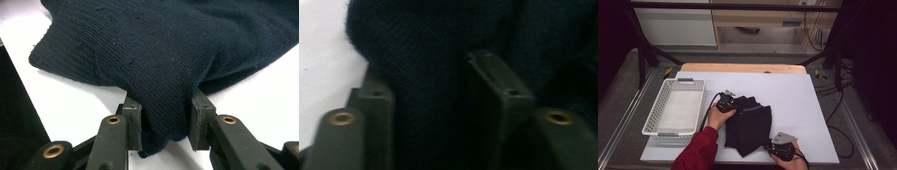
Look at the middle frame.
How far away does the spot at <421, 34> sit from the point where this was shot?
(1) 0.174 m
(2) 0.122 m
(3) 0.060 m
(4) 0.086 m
4
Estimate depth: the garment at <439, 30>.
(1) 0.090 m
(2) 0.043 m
1
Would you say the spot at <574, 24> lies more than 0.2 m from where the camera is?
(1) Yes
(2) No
2
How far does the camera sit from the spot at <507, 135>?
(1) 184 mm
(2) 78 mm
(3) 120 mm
2
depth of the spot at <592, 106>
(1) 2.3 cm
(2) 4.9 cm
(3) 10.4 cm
3
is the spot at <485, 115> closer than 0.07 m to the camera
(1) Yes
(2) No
2
